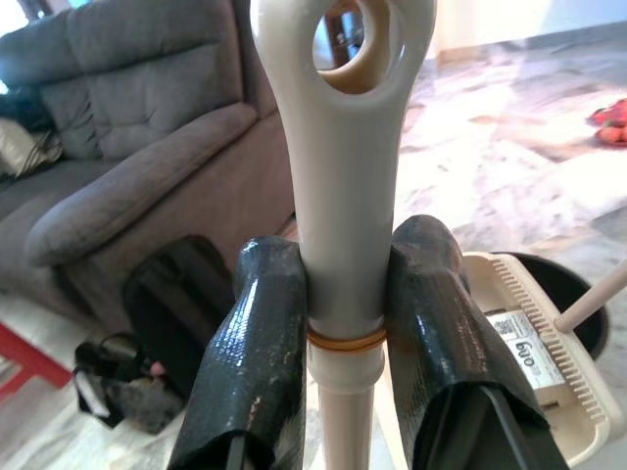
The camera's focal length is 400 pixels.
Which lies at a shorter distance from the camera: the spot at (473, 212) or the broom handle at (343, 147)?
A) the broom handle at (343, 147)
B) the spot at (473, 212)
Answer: A)
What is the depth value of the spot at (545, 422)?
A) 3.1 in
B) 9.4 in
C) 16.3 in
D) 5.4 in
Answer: A)
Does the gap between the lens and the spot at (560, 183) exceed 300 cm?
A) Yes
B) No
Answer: B)
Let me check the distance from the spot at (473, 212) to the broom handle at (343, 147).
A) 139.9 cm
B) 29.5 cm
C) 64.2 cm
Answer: A)
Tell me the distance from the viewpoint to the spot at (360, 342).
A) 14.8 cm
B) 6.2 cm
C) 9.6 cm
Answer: C)
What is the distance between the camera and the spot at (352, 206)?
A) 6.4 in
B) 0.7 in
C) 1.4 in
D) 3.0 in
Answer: D)
